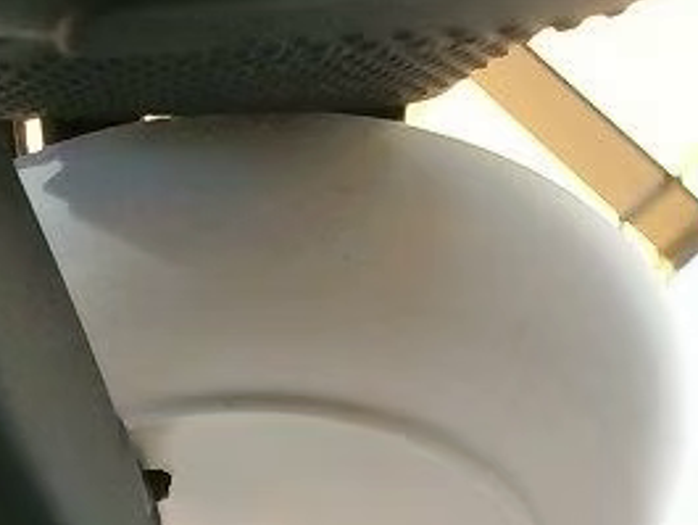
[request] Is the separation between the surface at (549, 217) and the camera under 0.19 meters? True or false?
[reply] true
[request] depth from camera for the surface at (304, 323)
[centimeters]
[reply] ~11.5 centimeters
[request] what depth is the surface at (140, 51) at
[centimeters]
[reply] ~6.8 centimeters
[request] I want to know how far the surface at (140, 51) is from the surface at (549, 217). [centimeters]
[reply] ~8.2 centimeters
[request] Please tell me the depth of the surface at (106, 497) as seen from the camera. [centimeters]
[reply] ~6.6 centimeters
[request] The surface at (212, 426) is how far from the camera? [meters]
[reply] ~0.110 meters
